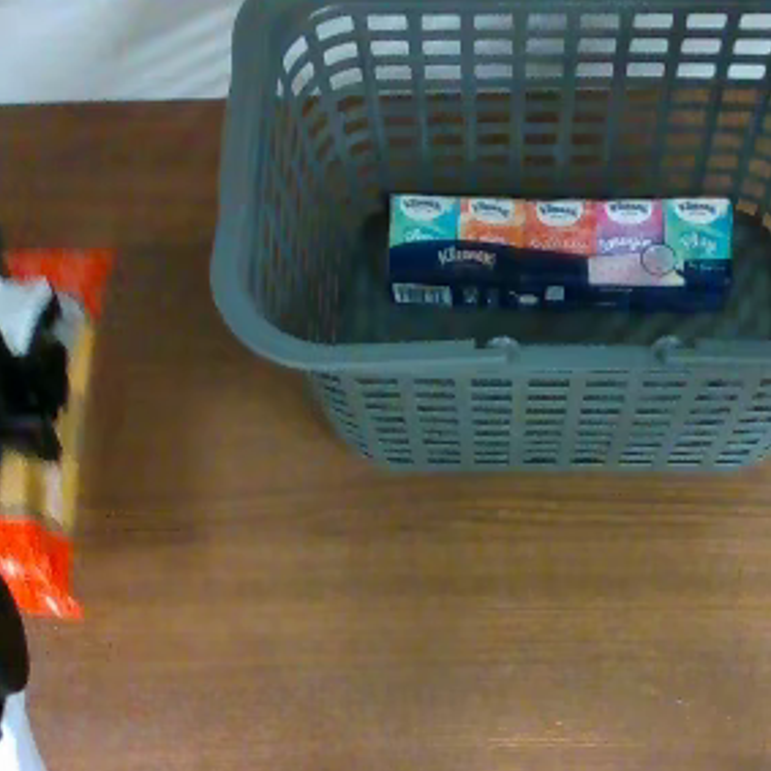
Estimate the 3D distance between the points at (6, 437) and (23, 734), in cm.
25.2
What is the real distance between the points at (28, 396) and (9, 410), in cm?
1.4
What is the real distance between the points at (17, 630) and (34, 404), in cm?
23.8
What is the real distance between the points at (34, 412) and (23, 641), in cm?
23.3
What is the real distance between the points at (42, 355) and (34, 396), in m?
0.031
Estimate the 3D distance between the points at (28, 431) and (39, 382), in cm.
3.3
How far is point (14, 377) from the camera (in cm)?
78.3
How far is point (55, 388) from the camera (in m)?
0.789
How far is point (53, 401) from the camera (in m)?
0.784
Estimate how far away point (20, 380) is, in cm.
78.9
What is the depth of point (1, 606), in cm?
57.4
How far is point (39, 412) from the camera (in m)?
0.781
